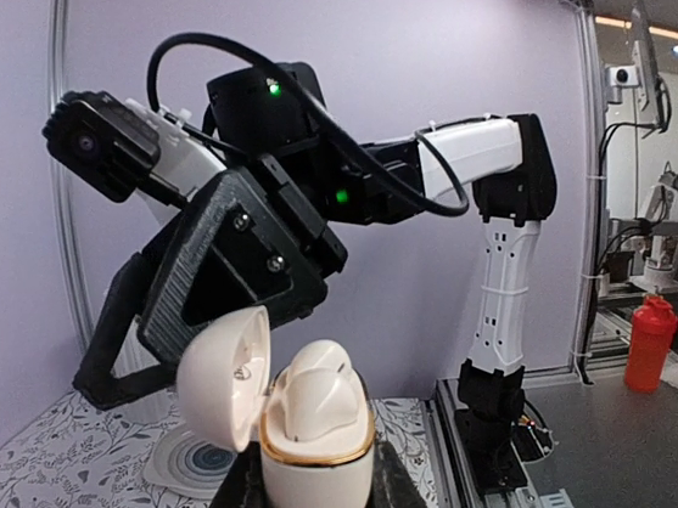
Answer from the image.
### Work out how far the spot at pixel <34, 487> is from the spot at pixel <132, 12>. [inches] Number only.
33.4

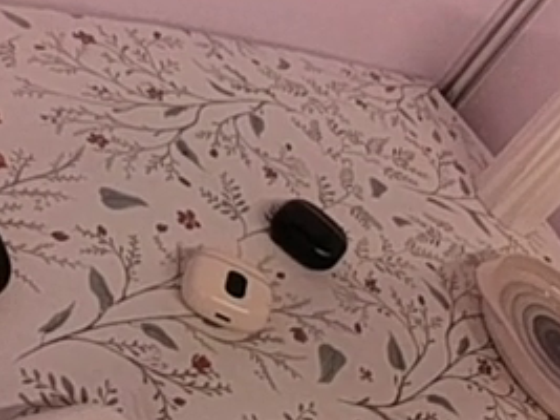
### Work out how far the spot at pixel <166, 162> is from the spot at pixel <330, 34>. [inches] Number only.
13.1

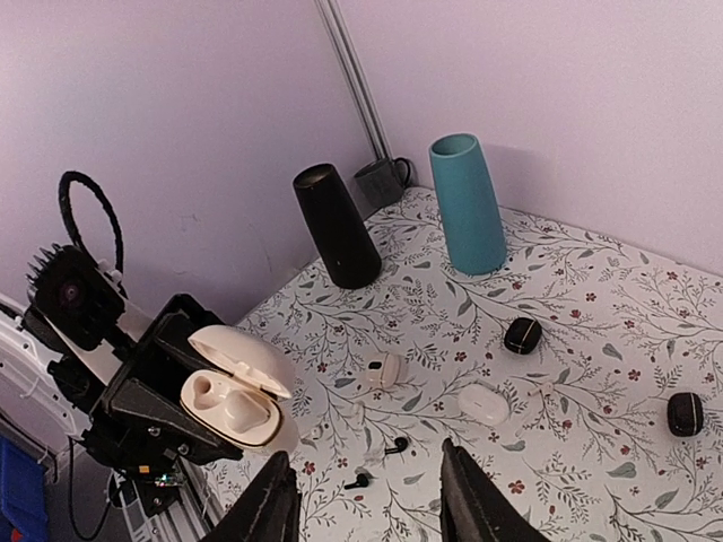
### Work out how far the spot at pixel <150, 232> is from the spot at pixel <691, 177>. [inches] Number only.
34.1

